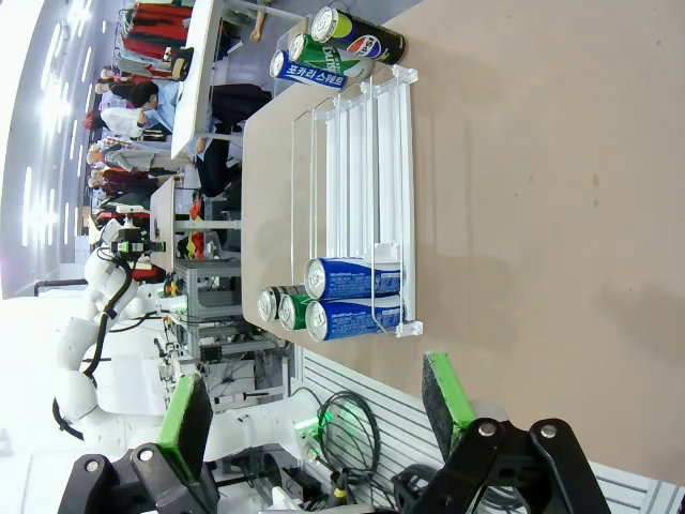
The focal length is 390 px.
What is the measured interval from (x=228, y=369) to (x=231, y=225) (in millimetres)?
1530

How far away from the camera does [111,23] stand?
4402mm

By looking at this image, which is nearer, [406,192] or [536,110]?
[536,110]

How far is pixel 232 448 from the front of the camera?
34.53 inches

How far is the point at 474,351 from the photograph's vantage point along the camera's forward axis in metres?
0.452

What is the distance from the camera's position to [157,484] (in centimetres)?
8.2

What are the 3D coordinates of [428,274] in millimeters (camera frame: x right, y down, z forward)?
(115, 11, 514)

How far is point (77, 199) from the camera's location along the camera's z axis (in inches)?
181.75

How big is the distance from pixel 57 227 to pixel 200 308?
3.618 metres

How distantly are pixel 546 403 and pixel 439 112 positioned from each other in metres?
0.384

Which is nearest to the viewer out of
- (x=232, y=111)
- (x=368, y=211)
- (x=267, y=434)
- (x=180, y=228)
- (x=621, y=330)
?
(x=621, y=330)

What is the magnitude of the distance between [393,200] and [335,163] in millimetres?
173

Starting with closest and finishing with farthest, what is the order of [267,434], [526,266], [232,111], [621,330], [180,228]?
1. [621,330]
2. [526,266]
3. [267,434]
4. [180,228]
5. [232,111]

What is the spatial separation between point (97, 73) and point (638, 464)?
6583 millimetres

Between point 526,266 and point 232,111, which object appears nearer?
point 526,266

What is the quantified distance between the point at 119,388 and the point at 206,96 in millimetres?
2113

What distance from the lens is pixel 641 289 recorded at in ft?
0.924

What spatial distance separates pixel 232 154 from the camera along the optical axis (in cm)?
310.0

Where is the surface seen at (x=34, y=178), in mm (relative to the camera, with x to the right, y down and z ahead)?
(-4068, -1163, 3884)

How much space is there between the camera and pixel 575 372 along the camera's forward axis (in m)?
0.339

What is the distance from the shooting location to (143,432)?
0.762 metres

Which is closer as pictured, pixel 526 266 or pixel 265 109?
pixel 526 266

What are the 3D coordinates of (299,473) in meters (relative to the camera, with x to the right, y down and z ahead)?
(-0.140, 0.661, 1.117)
